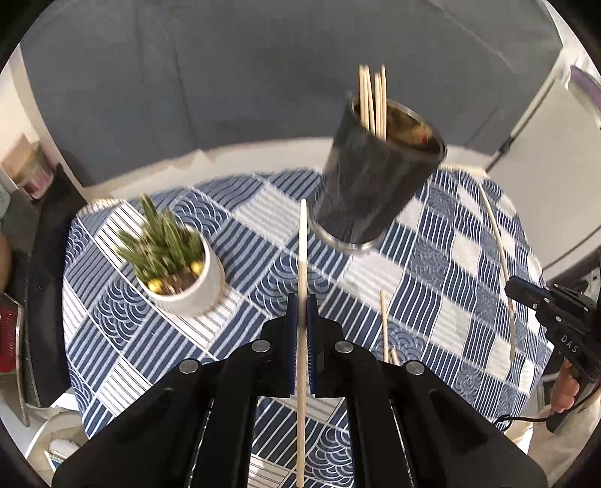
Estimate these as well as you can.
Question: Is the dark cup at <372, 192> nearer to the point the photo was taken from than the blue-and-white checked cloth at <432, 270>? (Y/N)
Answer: Y

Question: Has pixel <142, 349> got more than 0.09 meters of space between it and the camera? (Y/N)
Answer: Y

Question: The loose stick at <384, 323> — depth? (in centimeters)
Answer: 25.5 centimeters

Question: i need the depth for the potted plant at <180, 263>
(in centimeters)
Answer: 16.7 centimeters

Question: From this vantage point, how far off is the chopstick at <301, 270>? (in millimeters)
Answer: 135 millimeters

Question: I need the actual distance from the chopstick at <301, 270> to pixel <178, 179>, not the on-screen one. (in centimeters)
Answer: 32.5 centimeters

